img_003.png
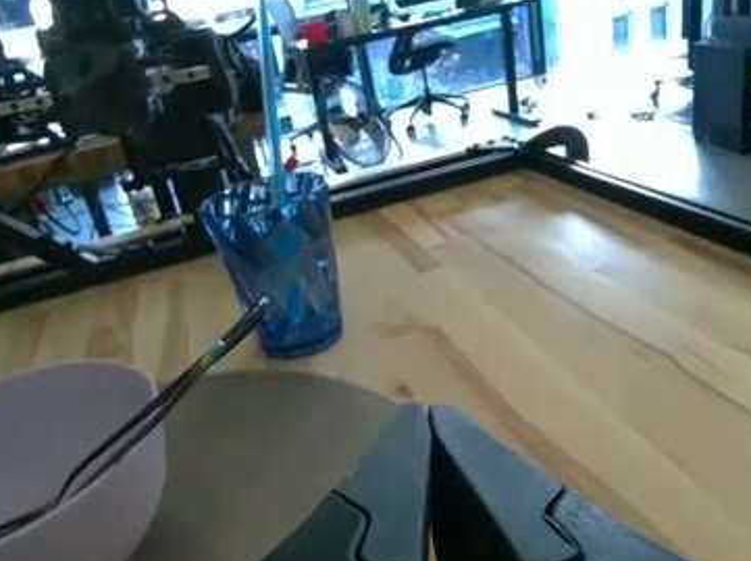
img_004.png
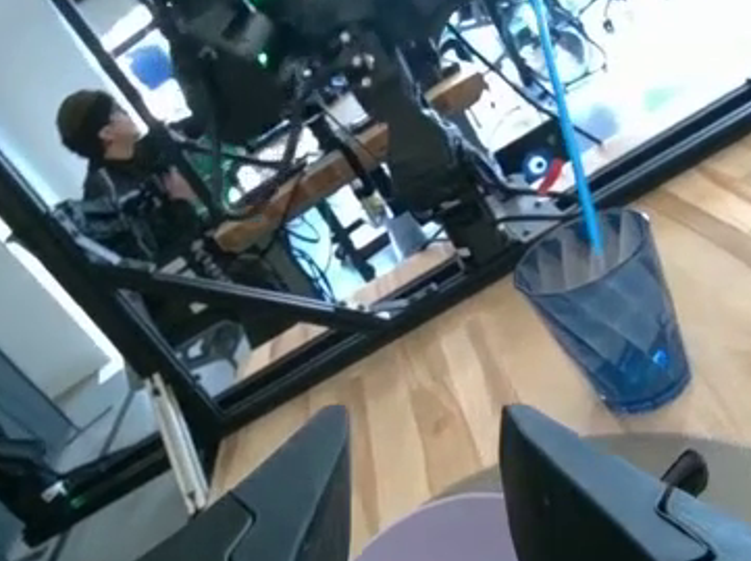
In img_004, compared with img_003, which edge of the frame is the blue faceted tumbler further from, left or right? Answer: Left
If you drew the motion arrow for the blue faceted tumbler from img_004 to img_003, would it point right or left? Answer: Left
